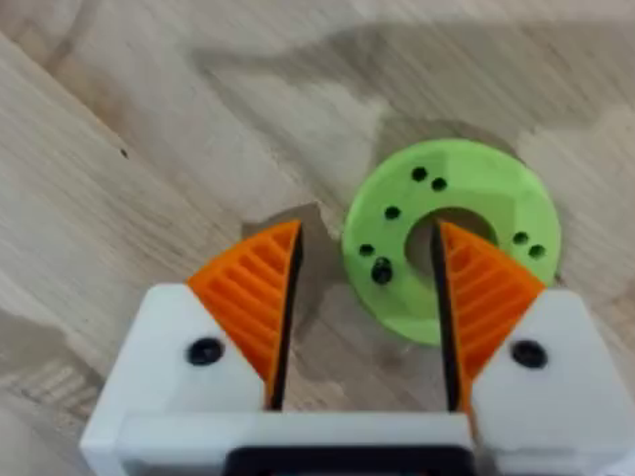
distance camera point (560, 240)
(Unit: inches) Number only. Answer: 8.1
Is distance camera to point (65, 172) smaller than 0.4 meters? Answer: Yes
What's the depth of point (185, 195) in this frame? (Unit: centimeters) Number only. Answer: 22.8
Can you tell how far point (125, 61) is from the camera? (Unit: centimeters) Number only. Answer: 21.7
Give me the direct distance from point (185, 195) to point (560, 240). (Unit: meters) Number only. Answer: 0.168
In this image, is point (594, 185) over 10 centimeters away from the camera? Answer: Yes
